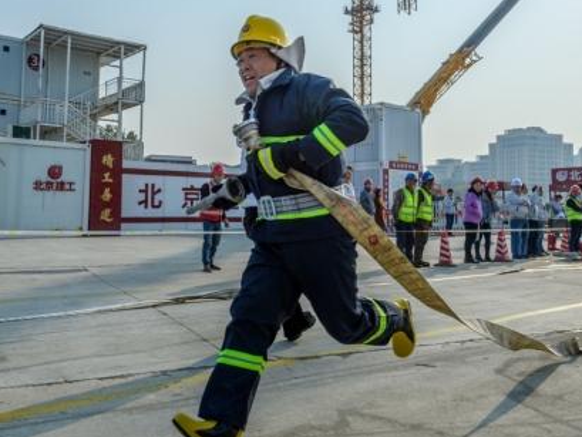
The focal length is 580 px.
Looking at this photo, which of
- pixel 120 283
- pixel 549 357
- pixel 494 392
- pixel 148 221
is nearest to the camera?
pixel 494 392

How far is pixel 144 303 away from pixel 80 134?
79.6 feet

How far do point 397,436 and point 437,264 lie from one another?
897 cm

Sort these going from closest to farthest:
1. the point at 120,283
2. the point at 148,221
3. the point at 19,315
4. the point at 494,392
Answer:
the point at 494,392
the point at 19,315
the point at 120,283
the point at 148,221

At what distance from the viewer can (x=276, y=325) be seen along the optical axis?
8.02 ft

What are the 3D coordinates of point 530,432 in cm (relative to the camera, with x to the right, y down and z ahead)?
(105, 94, 259)

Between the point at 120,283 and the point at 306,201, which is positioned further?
the point at 120,283

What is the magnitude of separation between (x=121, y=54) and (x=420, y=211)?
23.5 m

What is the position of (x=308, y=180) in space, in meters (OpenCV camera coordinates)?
(0.07, -0.16, 2.45)

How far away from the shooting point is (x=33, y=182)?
700 inches

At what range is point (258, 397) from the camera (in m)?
2.99

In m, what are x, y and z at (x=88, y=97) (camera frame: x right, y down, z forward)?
(-10.92, -6.54, 30.79)

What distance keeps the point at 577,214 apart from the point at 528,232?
1232 millimetres

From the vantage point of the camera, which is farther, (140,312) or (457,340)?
(140,312)

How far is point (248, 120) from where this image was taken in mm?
2662

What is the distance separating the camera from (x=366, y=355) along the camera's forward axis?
12.7 ft

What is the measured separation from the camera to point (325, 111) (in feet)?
8.18

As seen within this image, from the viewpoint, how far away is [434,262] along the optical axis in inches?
466

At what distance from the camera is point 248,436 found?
2.51 metres

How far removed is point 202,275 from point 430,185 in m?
4.90

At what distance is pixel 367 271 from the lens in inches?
383

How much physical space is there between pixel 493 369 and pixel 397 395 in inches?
33.9

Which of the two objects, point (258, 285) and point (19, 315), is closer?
point (258, 285)
